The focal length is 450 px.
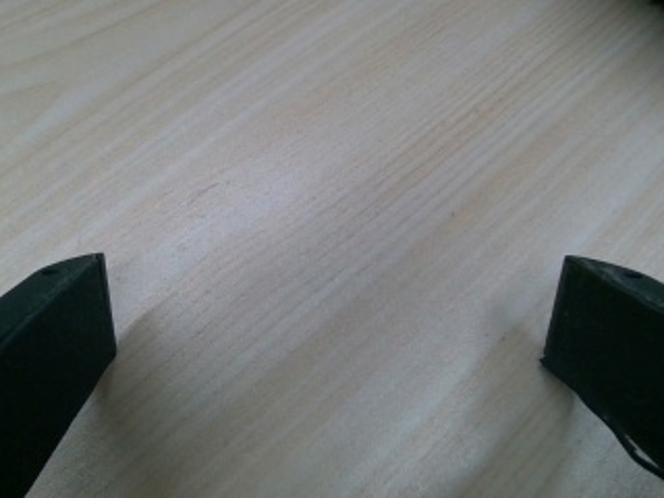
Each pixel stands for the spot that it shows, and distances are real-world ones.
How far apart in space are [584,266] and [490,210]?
0.126 ft

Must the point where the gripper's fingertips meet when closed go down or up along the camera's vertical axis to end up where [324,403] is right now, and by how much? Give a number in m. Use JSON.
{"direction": "down", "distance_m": 0.025}

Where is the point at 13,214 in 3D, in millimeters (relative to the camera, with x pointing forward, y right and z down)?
(107, -81, -9)

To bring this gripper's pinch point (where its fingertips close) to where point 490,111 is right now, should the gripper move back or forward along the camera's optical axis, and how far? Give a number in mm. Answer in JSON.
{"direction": "forward", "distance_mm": 20}

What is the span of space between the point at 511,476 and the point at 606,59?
0.13m

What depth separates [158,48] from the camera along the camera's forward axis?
0.444 ft

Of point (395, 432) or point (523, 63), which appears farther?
point (523, 63)

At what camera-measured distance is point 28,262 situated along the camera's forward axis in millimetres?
102

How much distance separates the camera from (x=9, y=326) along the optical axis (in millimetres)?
57

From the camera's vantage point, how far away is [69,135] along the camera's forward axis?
119mm

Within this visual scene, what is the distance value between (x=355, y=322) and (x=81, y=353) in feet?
0.18

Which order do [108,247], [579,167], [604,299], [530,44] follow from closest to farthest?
[604,299], [108,247], [579,167], [530,44]

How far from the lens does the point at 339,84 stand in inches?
5.27

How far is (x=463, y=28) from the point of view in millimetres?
149

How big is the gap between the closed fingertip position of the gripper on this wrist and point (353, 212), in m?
0.02

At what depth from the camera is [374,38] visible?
144 millimetres

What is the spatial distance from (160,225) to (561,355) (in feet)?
0.31

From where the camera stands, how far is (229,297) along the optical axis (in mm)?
103

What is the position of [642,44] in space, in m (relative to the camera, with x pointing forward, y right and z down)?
(0.150, 0.096, -0.064)

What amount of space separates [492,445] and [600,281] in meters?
0.04

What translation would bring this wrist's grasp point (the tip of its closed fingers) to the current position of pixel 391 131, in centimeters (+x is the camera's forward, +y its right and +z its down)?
(1.4, 1.8, -4.0)

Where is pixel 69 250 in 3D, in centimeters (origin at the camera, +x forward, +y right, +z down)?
(10.4, -6.4, 0.0)

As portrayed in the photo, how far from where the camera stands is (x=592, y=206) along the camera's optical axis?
0.12 metres

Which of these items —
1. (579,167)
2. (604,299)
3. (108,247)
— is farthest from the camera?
(579,167)

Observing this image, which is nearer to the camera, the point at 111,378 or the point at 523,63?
the point at 111,378

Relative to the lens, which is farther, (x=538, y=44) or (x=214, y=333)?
(x=538, y=44)
